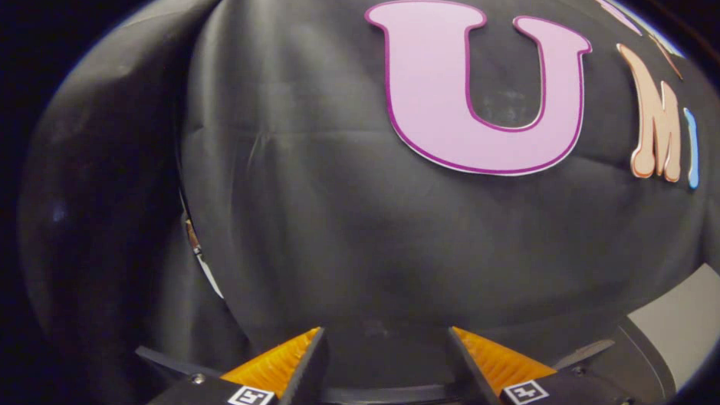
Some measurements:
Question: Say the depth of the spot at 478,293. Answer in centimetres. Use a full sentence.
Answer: The spot at 478,293 lies at roughly 32.7 cm from the camera.

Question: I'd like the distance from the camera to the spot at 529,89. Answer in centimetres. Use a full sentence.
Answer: Along the camera's viewing axis, the spot at 529,89 is 23.5 cm out.

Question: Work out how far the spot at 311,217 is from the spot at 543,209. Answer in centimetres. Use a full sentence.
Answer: The actual distance between the spot at 311,217 and the spot at 543,209 is close to 32.1 cm.

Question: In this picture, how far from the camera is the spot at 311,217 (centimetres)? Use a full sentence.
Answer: From the lens, the spot at 311,217 is about 32.3 cm away.

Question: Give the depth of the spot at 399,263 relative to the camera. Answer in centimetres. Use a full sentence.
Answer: The spot at 399,263 lies at roughly 33.4 cm from the camera.

